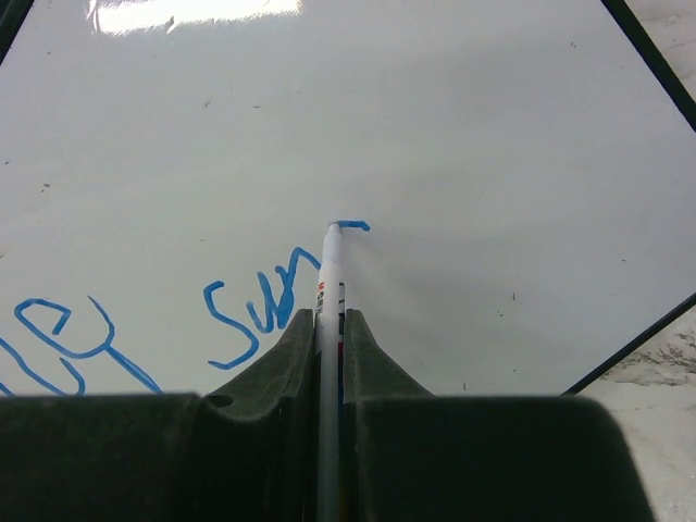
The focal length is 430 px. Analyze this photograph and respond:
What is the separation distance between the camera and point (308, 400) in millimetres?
77

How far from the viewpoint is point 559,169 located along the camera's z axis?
0.586 ft

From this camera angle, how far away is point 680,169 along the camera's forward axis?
0.593 feet

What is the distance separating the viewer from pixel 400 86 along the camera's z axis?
16.2cm

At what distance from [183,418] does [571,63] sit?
183 millimetres

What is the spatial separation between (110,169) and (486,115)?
151 mm

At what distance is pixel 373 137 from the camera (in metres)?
0.169

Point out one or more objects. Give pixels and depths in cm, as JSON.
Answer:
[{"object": "white marker", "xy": [330, 266], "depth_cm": 16.0}]

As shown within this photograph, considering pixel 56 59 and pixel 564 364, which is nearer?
pixel 56 59

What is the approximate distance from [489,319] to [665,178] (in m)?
0.097

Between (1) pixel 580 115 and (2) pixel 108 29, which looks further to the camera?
(1) pixel 580 115

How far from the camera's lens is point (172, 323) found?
0.658 ft

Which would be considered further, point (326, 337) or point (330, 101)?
point (330, 101)

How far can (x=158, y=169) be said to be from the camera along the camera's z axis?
170 millimetres

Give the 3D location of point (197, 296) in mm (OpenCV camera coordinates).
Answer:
(-70, 15, 195)

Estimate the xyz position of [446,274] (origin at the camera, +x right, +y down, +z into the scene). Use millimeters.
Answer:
(44, 5, 197)

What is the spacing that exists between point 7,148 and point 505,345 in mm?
234

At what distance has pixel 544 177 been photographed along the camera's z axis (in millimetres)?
180
